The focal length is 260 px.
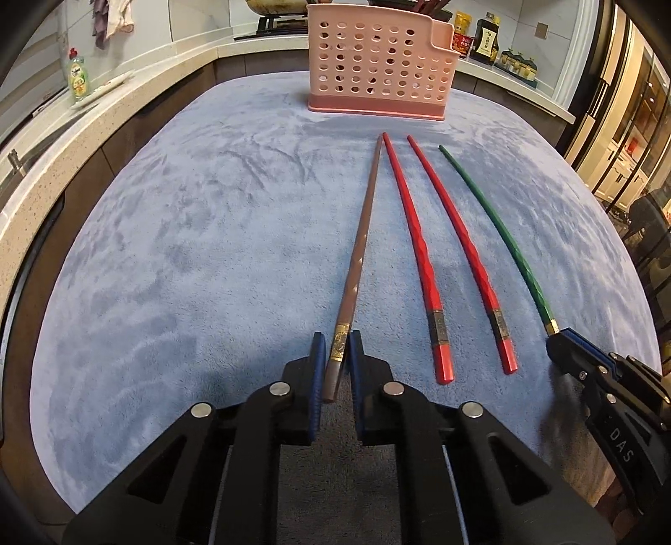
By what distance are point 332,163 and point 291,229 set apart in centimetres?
8.1

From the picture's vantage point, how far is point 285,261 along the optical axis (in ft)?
0.49

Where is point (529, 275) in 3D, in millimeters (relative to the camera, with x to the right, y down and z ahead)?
(140, 2, 149)

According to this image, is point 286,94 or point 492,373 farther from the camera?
point 286,94

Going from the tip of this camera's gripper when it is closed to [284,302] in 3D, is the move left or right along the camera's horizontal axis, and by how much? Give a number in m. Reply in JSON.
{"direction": "left", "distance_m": 0.027}

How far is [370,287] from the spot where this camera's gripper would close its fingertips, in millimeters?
34

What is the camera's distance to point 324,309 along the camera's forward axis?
134 millimetres

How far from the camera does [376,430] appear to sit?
0.211 feet

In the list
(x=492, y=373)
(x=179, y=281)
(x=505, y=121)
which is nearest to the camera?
(x=492, y=373)

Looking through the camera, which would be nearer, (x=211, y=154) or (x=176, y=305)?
(x=176, y=305)

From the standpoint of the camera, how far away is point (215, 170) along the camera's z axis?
0.20 metres

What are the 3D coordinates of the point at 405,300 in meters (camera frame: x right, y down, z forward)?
(0.038, 0.016, 0.139)

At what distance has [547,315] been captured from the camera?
5.14 inches

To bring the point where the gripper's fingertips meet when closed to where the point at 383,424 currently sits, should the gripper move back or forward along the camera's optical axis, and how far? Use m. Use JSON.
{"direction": "back", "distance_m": 0.064}

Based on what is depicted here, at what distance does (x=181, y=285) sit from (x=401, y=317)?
13.0cm

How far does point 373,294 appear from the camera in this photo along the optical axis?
140 millimetres

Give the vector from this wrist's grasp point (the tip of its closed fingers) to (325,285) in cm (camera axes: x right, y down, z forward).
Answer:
(-0.6, -2.7, 1.1)

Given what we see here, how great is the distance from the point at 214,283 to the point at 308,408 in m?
0.10

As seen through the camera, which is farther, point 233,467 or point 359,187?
point 359,187

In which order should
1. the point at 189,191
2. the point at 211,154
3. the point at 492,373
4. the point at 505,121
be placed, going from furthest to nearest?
1. the point at 505,121
2. the point at 211,154
3. the point at 189,191
4. the point at 492,373

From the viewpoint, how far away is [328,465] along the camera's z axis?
91 millimetres

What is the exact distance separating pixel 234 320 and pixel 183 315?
3.2cm

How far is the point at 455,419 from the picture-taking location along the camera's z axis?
0.211 feet

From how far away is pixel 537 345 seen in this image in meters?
0.12

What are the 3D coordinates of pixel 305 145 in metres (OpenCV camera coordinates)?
(-0.029, -0.119, 0.222)

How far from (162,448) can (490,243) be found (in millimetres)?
212

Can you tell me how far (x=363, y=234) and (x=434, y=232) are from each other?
0.05 meters
